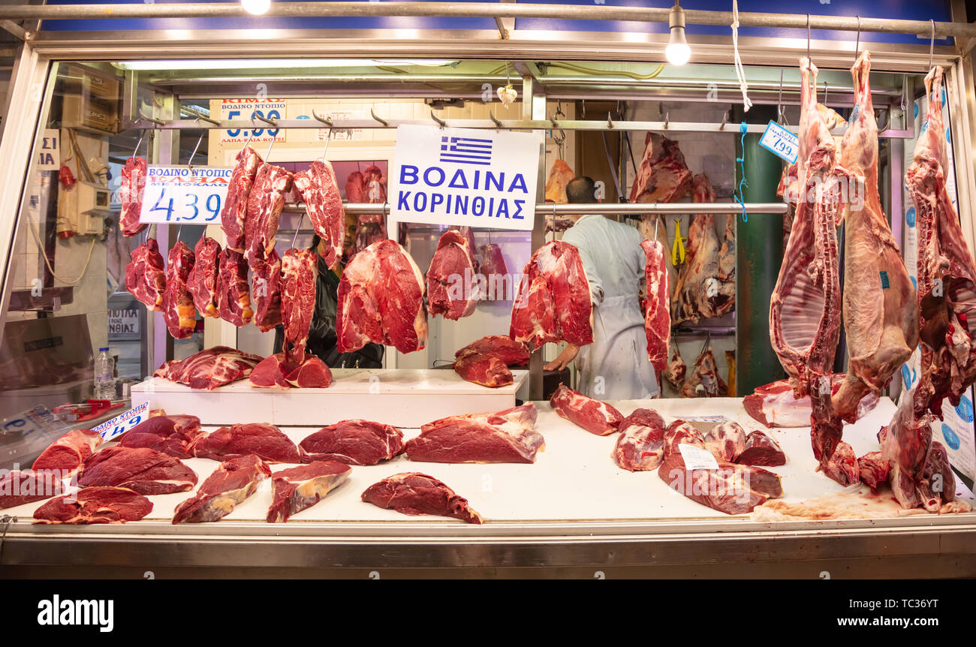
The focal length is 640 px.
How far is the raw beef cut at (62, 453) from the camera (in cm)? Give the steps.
Opposite edges: (31, 468), (101, 438)
True span ≈ 35.9 cm
Apparent span = √((101 − 31)² + (468 − 438)²) = 76 px
Depth = focal length × true span ÷ apparent span = 640 × 35.9 ÷ 76 = 302.3 cm
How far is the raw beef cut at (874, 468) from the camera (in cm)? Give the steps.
Opposite edges: (875, 451), (875, 491)
True span ≈ 17.4 cm
Apparent span = 491 − 451 = 40 px
Depth = focal length × true span ÷ apparent span = 640 × 17.4 ÷ 40 = 278.4 cm
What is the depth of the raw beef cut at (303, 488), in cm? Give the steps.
Opposite edges: (266, 516), (351, 467)
True span ≈ 40.6 cm
Apparent span = √((351 − 266)² + (516 − 467)²) = 98 px
Depth = focal length × true span ÷ apparent span = 640 × 40.6 ÷ 98 = 265.1 cm
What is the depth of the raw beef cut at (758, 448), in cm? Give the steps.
Opposite edges: (733, 460), (785, 463)
True span ≈ 25.2 cm
Apparent span = √((785 − 733)² + (463 − 460)²) = 52 px
Depth = focal length × true span ÷ apparent span = 640 × 25.2 ÷ 52 = 310.2 cm
